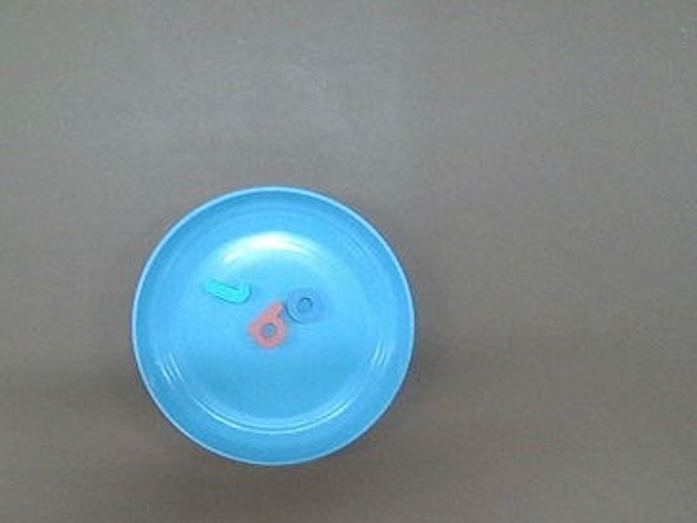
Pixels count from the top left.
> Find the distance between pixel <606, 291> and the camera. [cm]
56.7 centimeters
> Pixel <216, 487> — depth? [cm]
54.0 centimeters
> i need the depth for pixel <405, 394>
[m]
0.553 meters
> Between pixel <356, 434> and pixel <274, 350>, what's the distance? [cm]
8.5 centimeters
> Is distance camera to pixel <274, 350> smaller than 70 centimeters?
yes
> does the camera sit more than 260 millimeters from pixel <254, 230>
yes
